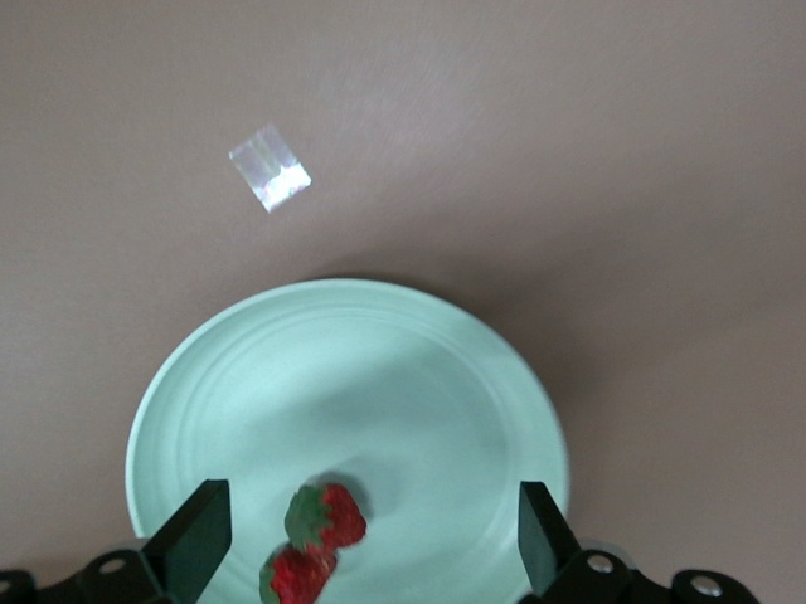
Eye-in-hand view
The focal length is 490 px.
Question: Hey, in this wrist-cam shot, is the pale mint-green plate @ (368,383) down or up from the small pale scrap?
Answer: down

Question: Quick check: is the strawberry @ (325,521) too wide for fingers that open to 3 inches? (Y/N)
Answer: N

Question: vertically in the picture, does the strawberry @ (325,521) go down or up to reach the small pale scrap?
Answer: up

Question: Would you say the small pale scrap is wider than 2 inches? (Y/N)
Answer: N

Question: To get the small pale scrap to the horizontal middle of the wrist-camera image, which way does it need to be moved sideways?
Answer: right

